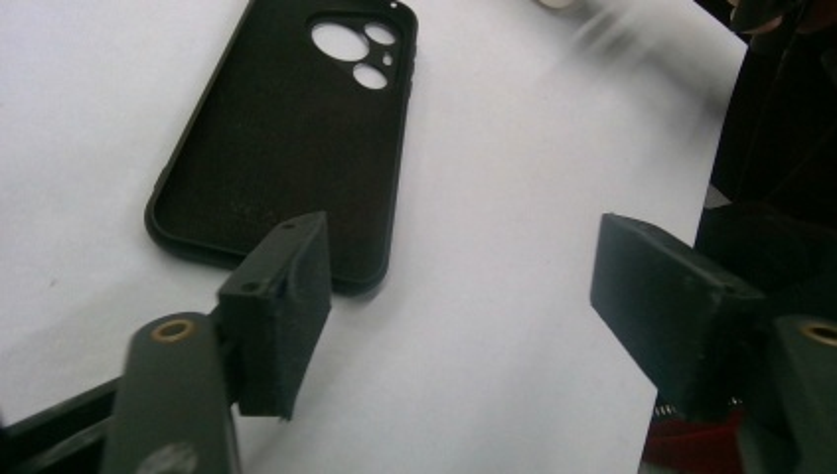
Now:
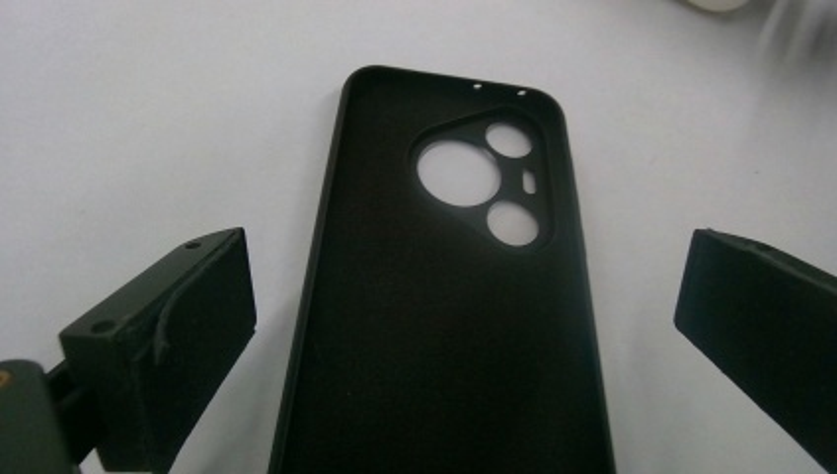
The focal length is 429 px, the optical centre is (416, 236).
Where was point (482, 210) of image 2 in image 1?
[351, 65]
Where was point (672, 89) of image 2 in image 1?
[505, 40]
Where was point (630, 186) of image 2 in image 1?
[458, 81]
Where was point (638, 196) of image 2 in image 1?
[461, 88]
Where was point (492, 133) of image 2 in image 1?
[369, 28]
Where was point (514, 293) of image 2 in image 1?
[360, 108]
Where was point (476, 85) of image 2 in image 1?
out of view
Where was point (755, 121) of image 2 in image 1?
[555, 72]
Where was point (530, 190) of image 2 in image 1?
[387, 63]
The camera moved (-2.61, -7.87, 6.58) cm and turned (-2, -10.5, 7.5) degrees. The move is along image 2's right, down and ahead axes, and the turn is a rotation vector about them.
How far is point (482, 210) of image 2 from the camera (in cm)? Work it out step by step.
In image 1: (351, 65)
Lens distortion: small
With the camera's turn undone = (351, 65) rotated by (2, 10.5, -7.5) degrees = (407, 55)
Shift in y = 55 − 210 = -155 px
Pixels from centre = 55 − 236 = -181 px
Depth = (focal length × move down − pixels from centre × move ahead) / shift = (429 × (-7.87) − (-181) × 6.58) / (-155) = (-3376.23 − (-1190.98)) / (-155) = -2185.25 / (-155) = 14.1 cm
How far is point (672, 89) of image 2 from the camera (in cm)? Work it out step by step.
In image 1: (505, 40)
Lens distortion: small
With the camera's turn undone = (505, 40) rotated by (2, 10.5, -7.5) degrees = (563, -5)
Shift in x = 563 − 672 = -109 px
Pixels from centre = 563 − 416 = 147 px
Depth = (focal length × move right − pixels from centre × move ahead) / shift = (429 × (-2.61) − 147 × 6.58) / (-109) = (-1119.69 − 967.26) / (-109) = -2086.95 / (-109) = 19.1 cm
